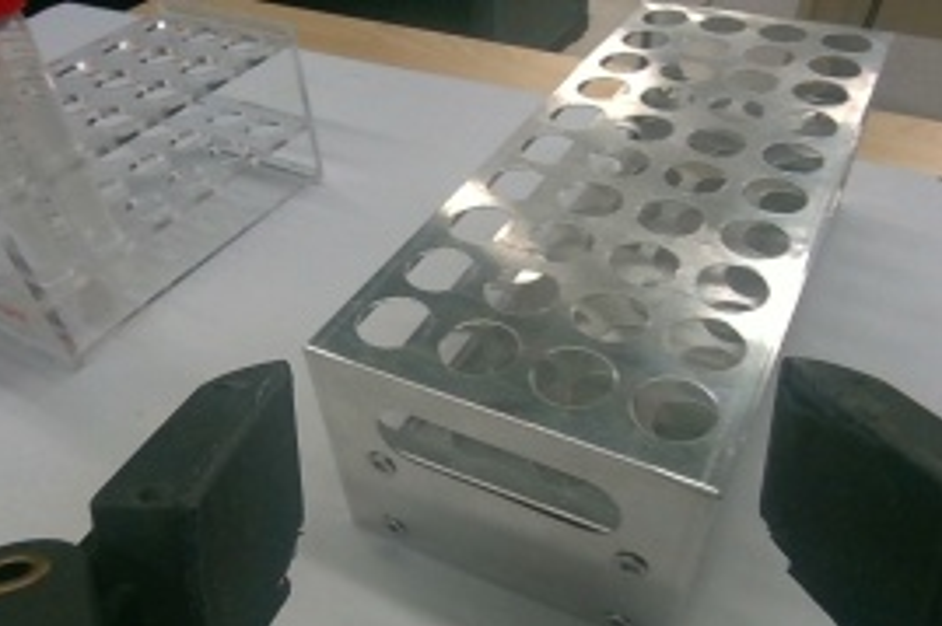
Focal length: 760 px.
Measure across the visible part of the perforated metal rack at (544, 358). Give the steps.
True size ≈ 10.0 cm
Edges: (439, 214), (779, 344)
Size in the image = sqrt((779 - 439)^2 + (344 - 214)^2) = 364 px
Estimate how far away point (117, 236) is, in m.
0.289
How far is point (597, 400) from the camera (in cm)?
16.8
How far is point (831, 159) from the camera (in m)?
0.232
